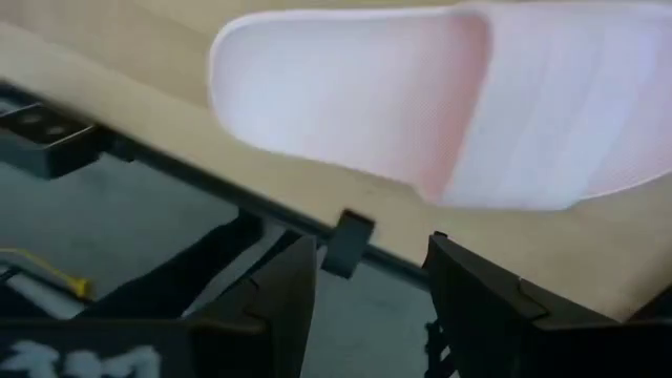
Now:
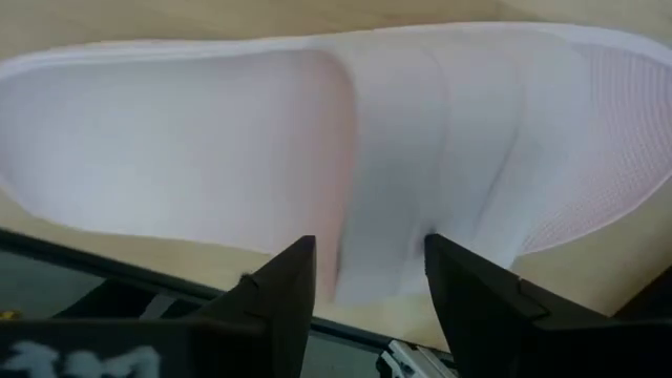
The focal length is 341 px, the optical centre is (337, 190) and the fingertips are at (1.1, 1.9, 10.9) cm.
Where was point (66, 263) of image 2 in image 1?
[212, 190]
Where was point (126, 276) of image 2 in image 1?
[253, 205]
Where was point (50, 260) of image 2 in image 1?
[201, 187]
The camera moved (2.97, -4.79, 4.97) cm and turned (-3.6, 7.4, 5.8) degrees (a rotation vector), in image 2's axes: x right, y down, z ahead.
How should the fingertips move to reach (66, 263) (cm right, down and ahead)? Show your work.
Match in image 1: (212, 190)
Lens distortion: small
With the camera's turn undone = (212, 190) rotated by (3.6, -7.4, -5.8) degrees = (159, 184)
Shift in x = 159 - 66 = 93 px
Pixels from centre = 159 - 337 = -178 px
Depth = (focal length * move right - pixels from centre * move ahead) / shift = (341 * 2.97 - (-178) * 4.97) / 93 = (1012.77 - (-884.66)) / 93 = 1897.43 / 93 = 20.4 cm
Right of the camera ~ -16.5 cm
Down from the camera ~ 4.4 cm
Offset = (right, down, depth) - fingertips = (-16.5, 4.4, 20.4) - (1.1, 1.9, 10.9) = (-17.6, 2.5, 9.5) cm
Between the fingers? no
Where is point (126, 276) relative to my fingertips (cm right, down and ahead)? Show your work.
Match in image 1: (253, 205)
Lens distortion: small
With the camera's turn undone = (253, 205) rotated by (3.6, -7.4, -5.8) degrees = (206, 195)
Shift in y = 195 - 276 = -81 px
Pixels from centre = 195 - 190 = 5 px
Depth = (focal length * move down - pixels from centre * move ahead) / shift = (341 * (-4.79) - 5 * 4.97) / (-81) = (-1633.39 - 24.85) / (-81) = -1658.24 / (-81) = 20.5 cm
Right of the camera ~ -12.9 cm
Down from the camera ~ 5.2 cm
Offset = (right, down, depth) - fingertips = (-12.9, 5.2, 20.5) - (1.1, 1.9, 10.9) = (-14.0, 3.3, 9.6) cm
Between the fingers? no
